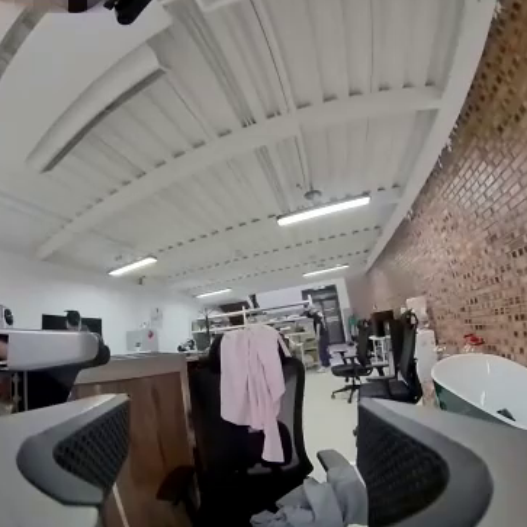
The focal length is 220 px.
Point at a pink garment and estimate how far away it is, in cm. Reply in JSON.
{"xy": [253, 386], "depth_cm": 87.0}
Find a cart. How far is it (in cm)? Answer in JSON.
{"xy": [143, 444], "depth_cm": 72.5}
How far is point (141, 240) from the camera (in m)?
3.579
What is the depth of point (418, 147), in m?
1.875
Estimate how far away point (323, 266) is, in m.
5.462
